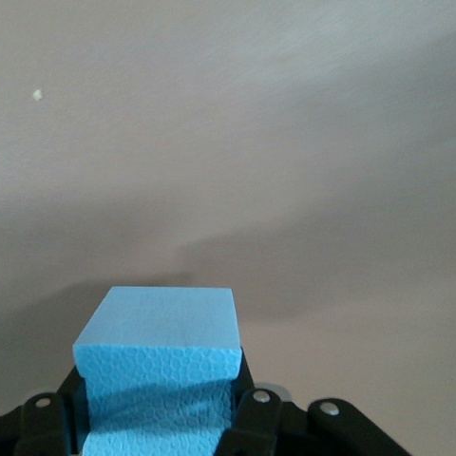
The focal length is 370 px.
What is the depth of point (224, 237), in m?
0.244
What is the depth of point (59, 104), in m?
0.218
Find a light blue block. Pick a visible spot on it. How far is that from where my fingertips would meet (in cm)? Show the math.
Where the fingertips would meet: pixel (163, 363), depth: about 16.4 cm
Light blue block: pixel (159, 355), depth: about 12.3 cm
Ahead = object depth - fingertip depth = 12.3 - 16.4 = -4.1 cm
Right of the fingertips: about 0.1 cm
Down from the fingertips: about -1.7 cm
Distance = sqrt(ahead^2 + right^2 + down^2) = sqrt((-4.1)^2 + 0.1^2 + (-1.7)^2) = 4.4 cm
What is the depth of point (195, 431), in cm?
12.8
